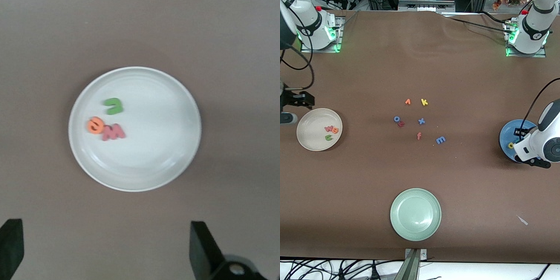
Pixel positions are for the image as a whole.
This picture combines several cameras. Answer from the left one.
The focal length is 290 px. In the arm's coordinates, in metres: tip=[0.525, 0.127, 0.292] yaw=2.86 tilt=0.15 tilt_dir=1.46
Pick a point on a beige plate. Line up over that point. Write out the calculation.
Beige plate: at (163, 156)
Where the gripper would land: (114, 113)
Gap right in the picture ~ 0.078 m
Gap up in the picture ~ -0.073 m
Picture right, in the arm's axes = (cos(yaw), sin(yaw)) = (cos(2.86), sin(2.86)) = (-0.961, 0.278)
Picture up, in the arm's axes = (-sin(yaw), cos(yaw)) = (-0.278, -0.961)
Move = gap right * picture right + gap up * picture up = 0.078 * (-0.961, 0.278) + (-0.073) * (-0.278, -0.961) = (-0.055, 0.092) m
Goal = tip + move = (0.525, 0.127) + (-0.055, 0.092) = (0.470, 0.219) m
Distance to move = sqrt((-0.055)**2 + 0.092**2) = 0.107 m
Already lined up (within 0.02 m)? 0.107 >= 0.02, so no
